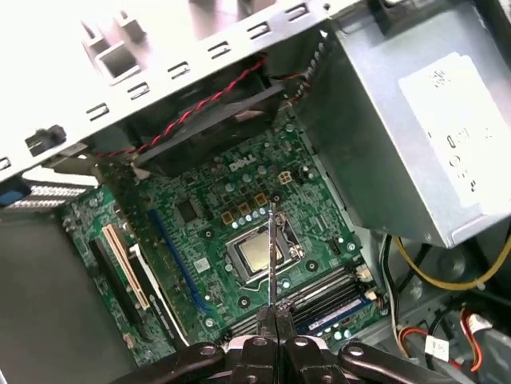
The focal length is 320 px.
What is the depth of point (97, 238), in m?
0.300
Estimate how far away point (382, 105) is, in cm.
17.3
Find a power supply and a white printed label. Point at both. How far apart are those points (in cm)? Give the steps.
Power supply: at (415, 136), depth ~ 17.3 cm
White printed label: at (455, 121), depth ~ 17.3 cm
Gap in the image plane ~ 2.4 cm
Depth gap = 17.3 - 17.3 = 0.0 cm
Distance = sqrt(gap in the image plane**2 + depth gap**2) = sqrt(2.4**2 + 0.0**2) = 2.4 cm
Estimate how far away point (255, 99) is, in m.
0.168
